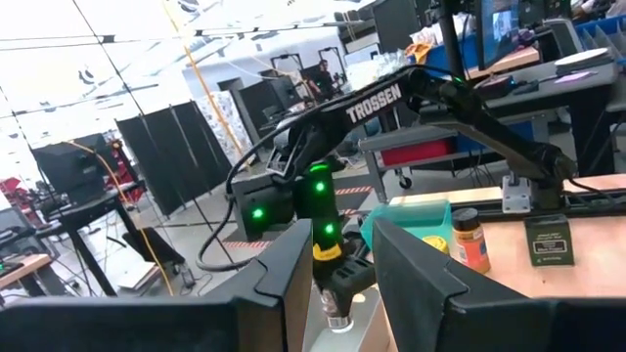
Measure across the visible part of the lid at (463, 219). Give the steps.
True size ≈ 4.0 cm
Edge pixels: (452, 219), (477, 219)
Size in pixels = 477 - 452 = 25 px
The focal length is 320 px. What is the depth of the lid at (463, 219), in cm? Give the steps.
Depth = focal length * true size / size in pixels = 320 * 4.0 / 25 = 51.2 cm
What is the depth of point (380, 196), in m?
2.700
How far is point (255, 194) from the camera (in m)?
0.366
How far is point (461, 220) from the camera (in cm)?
53.5
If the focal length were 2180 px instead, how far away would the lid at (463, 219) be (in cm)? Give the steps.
Depth = focal length * true size / size in pixels = 2180 * 4.0 / 25 = 348.8 cm
